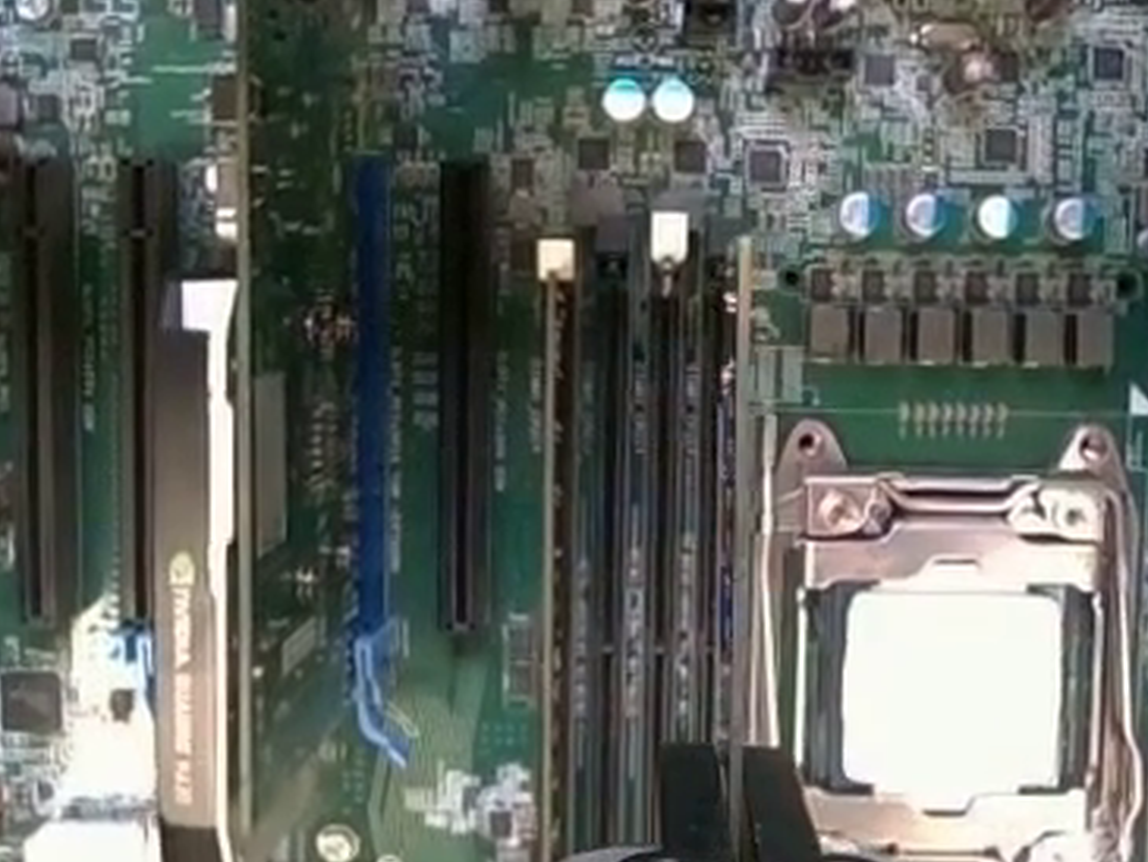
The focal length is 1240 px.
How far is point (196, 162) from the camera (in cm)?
24.1
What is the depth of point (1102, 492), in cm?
24.2
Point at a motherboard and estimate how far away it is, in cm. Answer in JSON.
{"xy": [372, 397], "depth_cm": 23.8}
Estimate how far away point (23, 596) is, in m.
0.235
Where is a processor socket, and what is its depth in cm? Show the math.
Location: (945, 611)
Endpoints: (775, 652), (1130, 652)
Size in pixels = 1130 - 775 = 355 px
Actual size ~ 7.1 cm
Distance from the camera = focal length * actual size / size in pixels = 1240 * 7.1 / 355 = 24.8 cm
